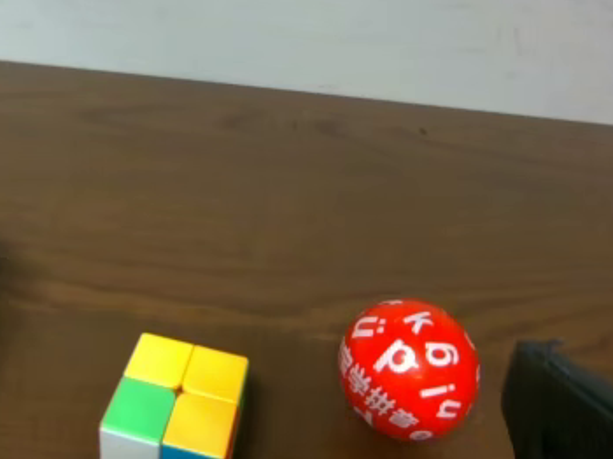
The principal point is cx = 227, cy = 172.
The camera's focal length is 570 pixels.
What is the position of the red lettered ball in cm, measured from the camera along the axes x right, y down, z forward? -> (7.8, 8.3, 24.1)
